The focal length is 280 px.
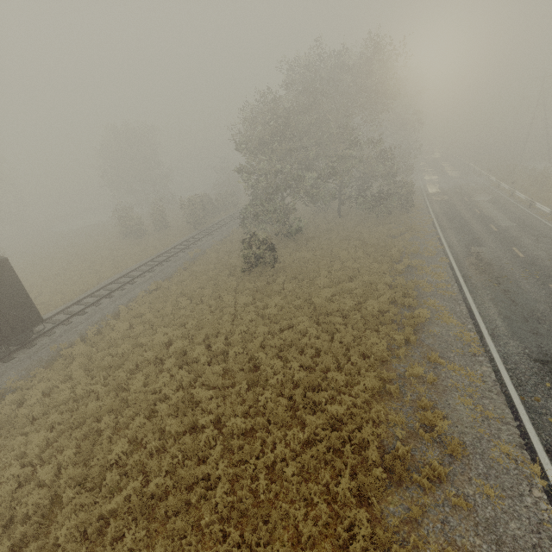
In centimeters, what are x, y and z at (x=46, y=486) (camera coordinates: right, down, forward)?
(-710, 652, 853)

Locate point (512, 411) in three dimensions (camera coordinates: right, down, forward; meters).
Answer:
(7.14, 4.10, 8.33)

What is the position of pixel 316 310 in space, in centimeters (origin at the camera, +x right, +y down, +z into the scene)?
(223, 190, 1502)

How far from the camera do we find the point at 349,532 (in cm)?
629

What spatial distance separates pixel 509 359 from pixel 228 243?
2323cm

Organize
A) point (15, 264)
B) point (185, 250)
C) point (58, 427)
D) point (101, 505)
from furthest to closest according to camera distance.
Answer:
point (15, 264) > point (185, 250) > point (58, 427) > point (101, 505)

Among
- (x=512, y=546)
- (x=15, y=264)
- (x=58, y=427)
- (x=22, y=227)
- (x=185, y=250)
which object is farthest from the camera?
(x=22, y=227)

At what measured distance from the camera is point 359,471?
25.2ft

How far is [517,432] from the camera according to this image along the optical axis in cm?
781

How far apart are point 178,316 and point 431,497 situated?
13.8 m

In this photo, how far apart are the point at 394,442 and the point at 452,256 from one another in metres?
14.2

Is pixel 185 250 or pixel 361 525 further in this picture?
pixel 185 250

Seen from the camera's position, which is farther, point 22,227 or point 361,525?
point 22,227

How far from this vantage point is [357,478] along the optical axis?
7.39 m

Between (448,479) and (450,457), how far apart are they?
64cm

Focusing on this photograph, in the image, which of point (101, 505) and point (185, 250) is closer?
point (101, 505)

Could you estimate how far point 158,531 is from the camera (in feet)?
23.2

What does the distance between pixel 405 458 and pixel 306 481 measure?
9.28 ft

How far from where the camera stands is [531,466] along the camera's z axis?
6.91 metres

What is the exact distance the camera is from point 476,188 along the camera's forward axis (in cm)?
3350

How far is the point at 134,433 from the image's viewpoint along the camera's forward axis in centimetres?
955
